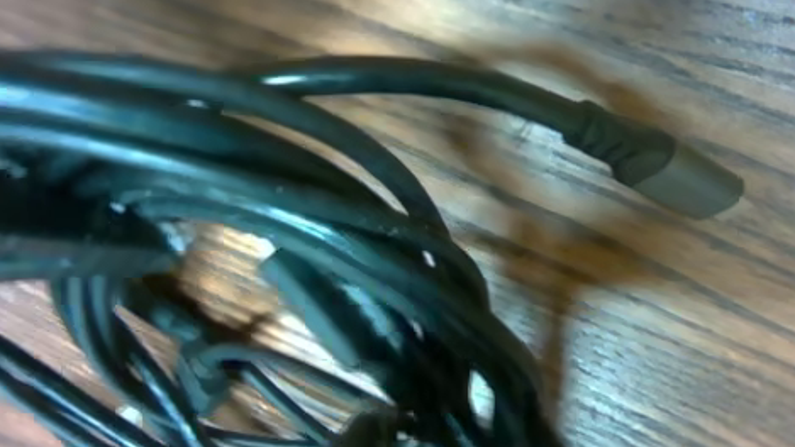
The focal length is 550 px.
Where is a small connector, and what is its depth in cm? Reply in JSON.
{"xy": [658, 165], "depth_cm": 10.3}
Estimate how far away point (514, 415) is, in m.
0.088
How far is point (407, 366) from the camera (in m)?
0.094
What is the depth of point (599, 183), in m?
0.110
